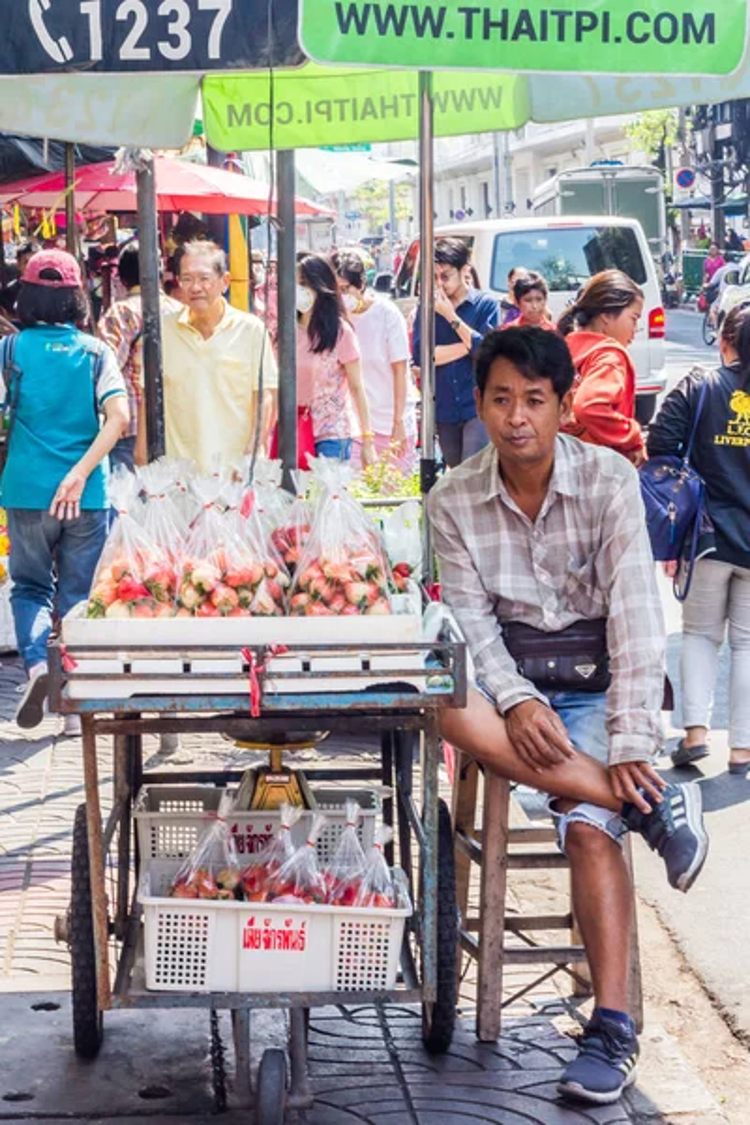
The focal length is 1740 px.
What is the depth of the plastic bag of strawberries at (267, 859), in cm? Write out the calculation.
Edges: (299, 809), (245, 899)
True size ≈ 24.0 cm
Apparent size = √((299 - 245)² + (899 - 809)²) = 105 px
Depth = focal length · true size / apparent size = 1740 · 24.0 / 105 = 397.7 cm
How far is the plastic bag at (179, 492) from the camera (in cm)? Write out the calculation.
Edges: (177, 459), (187, 527)
True size ≈ 17.1 cm
Apparent size = √((187 - 177)² + (527 - 459)²) = 69 px
Depth = focal length · true size / apparent size = 1740 · 17.1 / 69 = 431.2 cm
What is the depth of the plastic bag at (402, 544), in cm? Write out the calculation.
Edges: (402, 503), (404, 588)
True size ≈ 21.8 cm
Apparent size = √((404 - 402)² + (588 - 503)²) = 85 px
Depth = focal length · true size / apparent size = 1740 · 21.8 / 85 = 446.3 cm
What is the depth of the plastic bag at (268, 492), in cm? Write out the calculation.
Edges: (268, 458), (268, 535)
True size ≈ 19.2 cm
Apparent size = 535 - 458 = 77 px
Depth = focal length · true size / apparent size = 1740 · 19.2 / 77 = 433.9 cm
